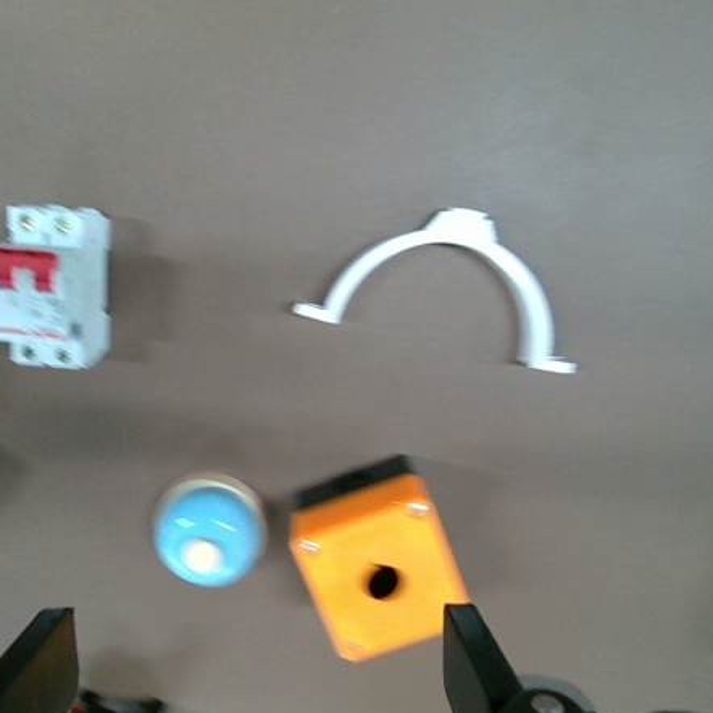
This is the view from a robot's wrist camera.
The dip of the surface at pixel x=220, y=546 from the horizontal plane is 18 deg.
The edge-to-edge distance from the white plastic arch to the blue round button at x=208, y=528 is 10.5 centimeters.
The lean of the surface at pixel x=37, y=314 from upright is 82 deg.
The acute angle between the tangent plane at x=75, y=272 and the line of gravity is 1 deg.
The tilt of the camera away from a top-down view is 13 deg.
